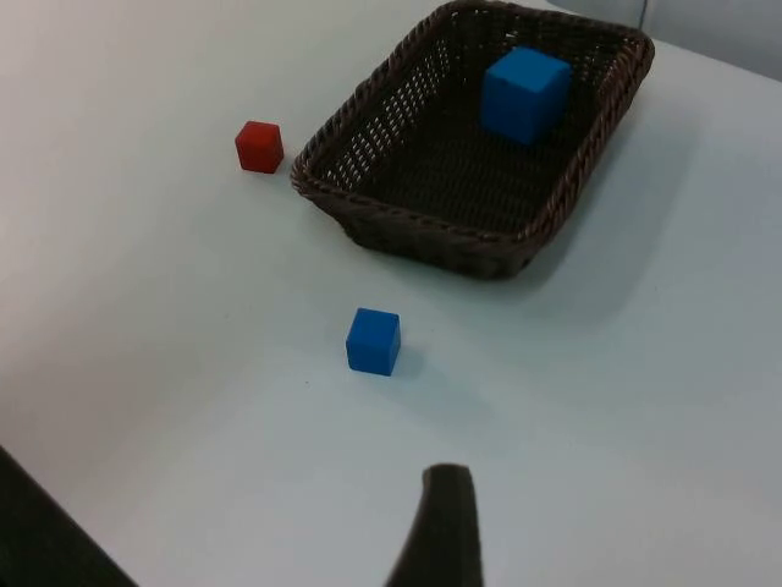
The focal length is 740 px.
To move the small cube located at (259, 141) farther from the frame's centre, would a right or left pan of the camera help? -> right
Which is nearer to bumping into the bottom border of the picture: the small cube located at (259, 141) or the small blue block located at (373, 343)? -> the small blue block
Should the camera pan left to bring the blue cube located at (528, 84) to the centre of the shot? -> no
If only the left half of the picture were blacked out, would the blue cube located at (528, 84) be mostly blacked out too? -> no
